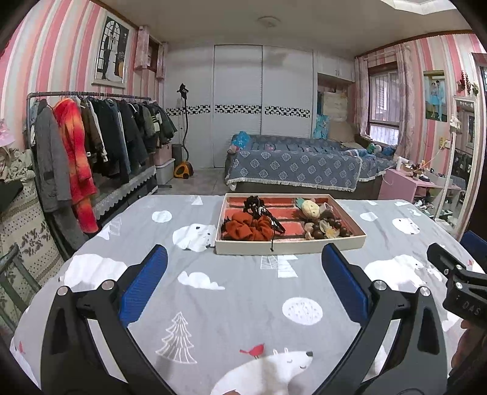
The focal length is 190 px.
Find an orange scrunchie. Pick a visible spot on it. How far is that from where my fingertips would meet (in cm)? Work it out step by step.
Where the fingertips would meet: at (242, 242), depth: about 13.1 cm
Orange scrunchie: at (242, 227), depth: about 36.8 cm
Forward = object depth - fingertip depth = 36.8 - 13.1 = 23.7 cm
Right of the fingertips: about -0.1 cm
Down from the fingertips: about 3.1 cm
Distance = sqrt(forward^2 + right^2 + down^2) = sqrt(23.7^2 + (-0.1)^2 + 3.1^2) = 23.9 cm
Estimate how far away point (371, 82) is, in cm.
256.9
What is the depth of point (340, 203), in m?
0.578
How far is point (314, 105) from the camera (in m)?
3.258
